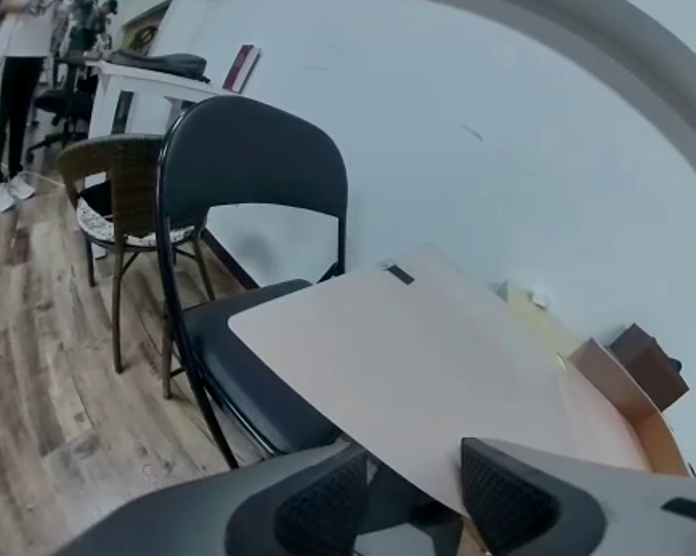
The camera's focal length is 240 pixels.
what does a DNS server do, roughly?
turns domain names into IP addresses
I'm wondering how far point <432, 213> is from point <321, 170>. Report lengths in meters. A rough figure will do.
0.30 metres
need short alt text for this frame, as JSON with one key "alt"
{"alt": "Wrist camera view of a pale tabletop, a black chair and a woven brown chair beside a white wall"}
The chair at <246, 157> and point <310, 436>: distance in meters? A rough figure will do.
0.50 metres
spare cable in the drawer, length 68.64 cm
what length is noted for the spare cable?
The spare cable is noted as 68.64 cm long.
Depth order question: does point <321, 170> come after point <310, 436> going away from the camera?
yes
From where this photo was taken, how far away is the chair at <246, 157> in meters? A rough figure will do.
0.45 metres
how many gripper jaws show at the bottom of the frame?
two
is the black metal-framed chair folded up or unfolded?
It's unfolded, with the seat down.
